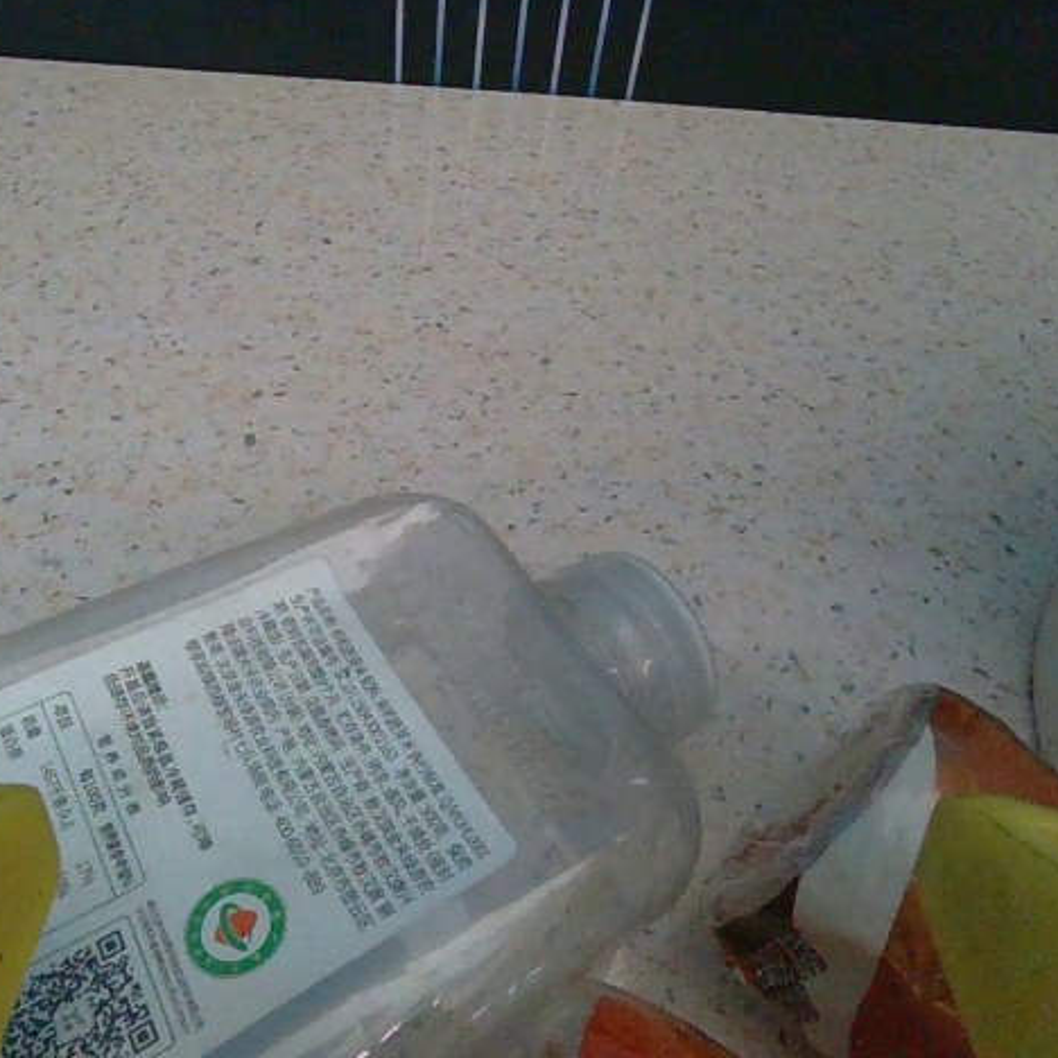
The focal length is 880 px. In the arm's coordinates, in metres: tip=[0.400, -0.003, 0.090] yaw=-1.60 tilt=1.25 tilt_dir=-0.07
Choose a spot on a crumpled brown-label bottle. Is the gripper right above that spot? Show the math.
Crumpled brown-label bottle: at (970, 753)
Where the gripper would land: (461, 933)
Offset right in the image ≈ 0.071 m
Offset up in the image ≈ 0.022 m
Image right, in the arm's axes = (cos(yaw), sin(yaw)) = (cos(-1.60), sin(-1.60)) = (-0.029, -1.000)
Image up, in the arm's axes = (-sin(yaw), cos(yaw)) = (1.000, -0.029)
Move = offset right × image right + offset up × image up = 0.071 × (-0.029, -1.000) + 0.022 × (1.000, -0.029) = (0.020, -0.072) m
New position = tip + move = (0.400, -0.003) + (0.020, -0.072) = (0.420, -0.075) m
Distance to move = √(0.020² + (-0.072)²) = 0.075 m
Lined up (within 0.02 m)? 0.075 ≥ 0.02, so no
